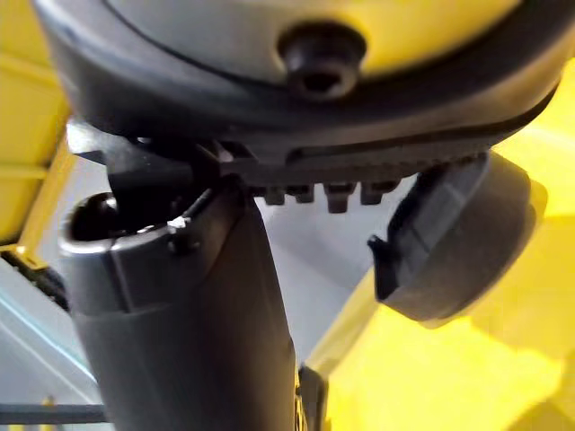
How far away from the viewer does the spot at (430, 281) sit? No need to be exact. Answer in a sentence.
Relative to the camera, the spot at (430, 281) sits at a depth of 0.16 meters.
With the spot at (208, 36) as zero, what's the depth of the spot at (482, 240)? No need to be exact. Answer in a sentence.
Behind the spot at (208, 36), at a greater camera distance, sits the spot at (482, 240), by 0.10 meters.
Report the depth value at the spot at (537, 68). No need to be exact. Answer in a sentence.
In this image, the depth of the spot at (537, 68) is roughly 0.05 meters.
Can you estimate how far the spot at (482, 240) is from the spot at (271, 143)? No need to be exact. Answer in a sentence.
The spot at (482, 240) lies at a distance from the spot at (271, 143) of about 0.14 meters.
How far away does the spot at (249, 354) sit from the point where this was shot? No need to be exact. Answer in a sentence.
Along the camera's viewing axis, the spot at (249, 354) is 0.07 meters out.
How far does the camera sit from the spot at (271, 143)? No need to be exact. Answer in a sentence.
The z-distance from the camera to the spot at (271, 143) is 0.06 meters.
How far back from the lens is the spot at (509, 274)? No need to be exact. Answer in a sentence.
The scene depth at the spot at (509, 274) is 0.15 meters.
